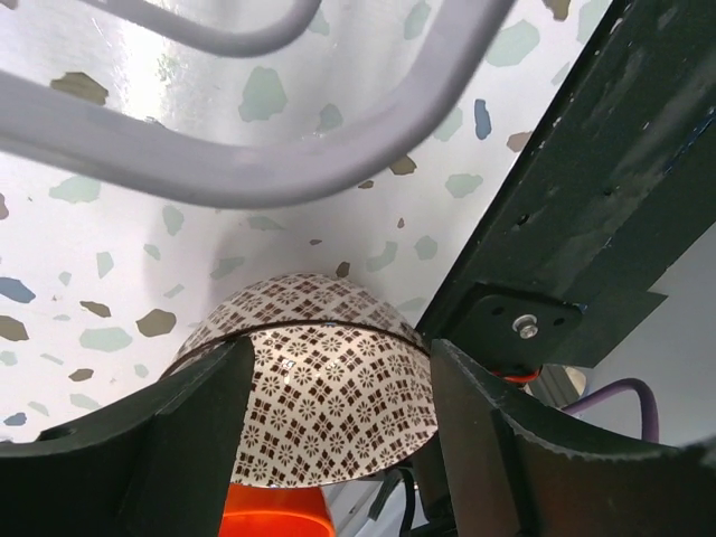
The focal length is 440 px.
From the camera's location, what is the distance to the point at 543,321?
0.792 ft

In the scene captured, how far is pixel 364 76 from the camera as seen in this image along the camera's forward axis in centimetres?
14.8

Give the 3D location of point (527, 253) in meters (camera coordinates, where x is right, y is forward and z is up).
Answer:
(0.078, 0.210, 0.009)

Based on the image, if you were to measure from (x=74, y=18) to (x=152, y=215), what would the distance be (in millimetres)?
69

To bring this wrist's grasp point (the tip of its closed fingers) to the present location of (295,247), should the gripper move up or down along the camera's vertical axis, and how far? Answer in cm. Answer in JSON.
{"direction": "up", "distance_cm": 3.5}

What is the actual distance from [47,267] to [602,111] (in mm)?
232

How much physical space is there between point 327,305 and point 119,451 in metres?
0.085

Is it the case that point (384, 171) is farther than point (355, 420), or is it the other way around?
point (355, 420)

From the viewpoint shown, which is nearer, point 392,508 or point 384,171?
point 384,171

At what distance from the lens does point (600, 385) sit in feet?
0.969

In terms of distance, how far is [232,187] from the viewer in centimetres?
16.8

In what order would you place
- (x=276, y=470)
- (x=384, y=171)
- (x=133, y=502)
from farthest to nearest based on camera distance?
(x=276, y=470), (x=384, y=171), (x=133, y=502)

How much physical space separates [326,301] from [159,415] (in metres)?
0.075

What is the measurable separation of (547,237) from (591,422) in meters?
0.202

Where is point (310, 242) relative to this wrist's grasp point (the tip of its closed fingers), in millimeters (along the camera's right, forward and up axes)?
(-16, 43, 37)

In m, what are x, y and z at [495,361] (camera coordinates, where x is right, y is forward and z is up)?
(0.077, 0.260, -0.054)

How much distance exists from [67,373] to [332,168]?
0.583 ft

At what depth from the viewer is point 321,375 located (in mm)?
224

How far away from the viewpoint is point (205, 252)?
186 mm

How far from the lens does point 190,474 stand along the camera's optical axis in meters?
0.093

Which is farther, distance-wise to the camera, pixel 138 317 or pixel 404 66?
pixel 138 317

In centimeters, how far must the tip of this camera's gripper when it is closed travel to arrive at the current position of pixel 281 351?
7.7

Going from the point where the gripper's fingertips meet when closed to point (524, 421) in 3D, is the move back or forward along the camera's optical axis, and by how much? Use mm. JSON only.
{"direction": "back", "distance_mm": 71}

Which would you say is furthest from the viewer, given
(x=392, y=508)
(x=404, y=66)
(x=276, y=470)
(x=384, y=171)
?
(x=392, y=508)

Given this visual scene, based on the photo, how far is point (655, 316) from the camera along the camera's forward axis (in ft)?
0.836

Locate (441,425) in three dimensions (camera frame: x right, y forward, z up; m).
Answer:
(0.022, 0.128, -0.045)

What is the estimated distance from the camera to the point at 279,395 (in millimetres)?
217
